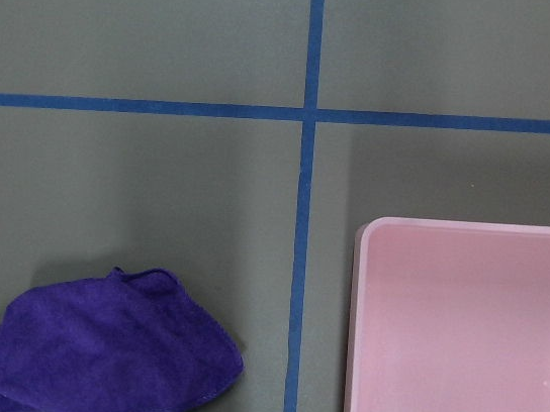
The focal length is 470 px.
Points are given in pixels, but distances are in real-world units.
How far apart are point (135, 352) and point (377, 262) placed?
0.190m

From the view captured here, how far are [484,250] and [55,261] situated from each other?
0.333 meters

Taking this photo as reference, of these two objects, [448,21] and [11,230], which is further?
[11,230]

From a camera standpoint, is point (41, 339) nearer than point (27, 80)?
Yes

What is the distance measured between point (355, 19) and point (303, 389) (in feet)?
0.939

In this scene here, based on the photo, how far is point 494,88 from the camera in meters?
0.349

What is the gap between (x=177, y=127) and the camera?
363mm

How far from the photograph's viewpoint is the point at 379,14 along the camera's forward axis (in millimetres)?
352

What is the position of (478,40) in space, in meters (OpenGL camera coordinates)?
(0.151, 0.123, -0.349)

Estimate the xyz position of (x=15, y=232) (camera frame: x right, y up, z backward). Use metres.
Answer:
(-0.208, -0.021, -0.374)

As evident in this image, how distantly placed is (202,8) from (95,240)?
19.9 cm

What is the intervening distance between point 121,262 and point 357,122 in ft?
0.700

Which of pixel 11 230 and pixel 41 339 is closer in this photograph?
pixel 41 339

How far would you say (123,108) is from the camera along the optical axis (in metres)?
0.365

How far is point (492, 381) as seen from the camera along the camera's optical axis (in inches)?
13.76

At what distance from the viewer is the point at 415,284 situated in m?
0.352

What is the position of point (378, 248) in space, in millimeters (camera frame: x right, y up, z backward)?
(78, -33, -353)

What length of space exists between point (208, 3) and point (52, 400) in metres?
0.311

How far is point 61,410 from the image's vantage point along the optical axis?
0.322m

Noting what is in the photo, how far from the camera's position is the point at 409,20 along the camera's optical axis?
351mm

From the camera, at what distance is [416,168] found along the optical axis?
0.353 m
